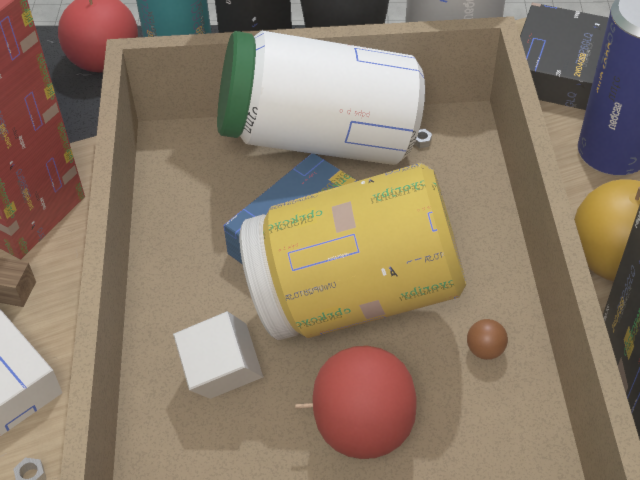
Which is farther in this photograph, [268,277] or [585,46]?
[585,46]

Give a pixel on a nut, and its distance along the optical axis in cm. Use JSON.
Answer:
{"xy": [27, 466], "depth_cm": 60.4}

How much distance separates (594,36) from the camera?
80.7 centimetres

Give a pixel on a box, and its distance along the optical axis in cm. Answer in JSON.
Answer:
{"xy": [562, 52], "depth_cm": 79.6}

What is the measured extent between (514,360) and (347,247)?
14.8 cm

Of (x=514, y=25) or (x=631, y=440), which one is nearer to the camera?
(x=631, y=440)

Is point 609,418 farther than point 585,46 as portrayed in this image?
No

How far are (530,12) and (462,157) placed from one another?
0.154m

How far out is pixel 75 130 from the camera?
793mm

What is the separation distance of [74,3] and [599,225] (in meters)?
0.441

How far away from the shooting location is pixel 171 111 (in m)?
0.788

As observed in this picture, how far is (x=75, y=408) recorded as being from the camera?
21.59 inches

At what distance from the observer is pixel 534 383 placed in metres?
0.636

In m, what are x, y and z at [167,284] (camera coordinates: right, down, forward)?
(-0.103, 0.030, 0.691)

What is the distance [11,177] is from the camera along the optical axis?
0.665m

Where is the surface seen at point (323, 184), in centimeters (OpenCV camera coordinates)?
(0.2, -3.8, 70.3)

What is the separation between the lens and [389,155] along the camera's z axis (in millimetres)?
707

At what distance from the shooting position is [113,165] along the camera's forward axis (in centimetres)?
66.9

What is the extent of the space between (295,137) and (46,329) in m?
0.209
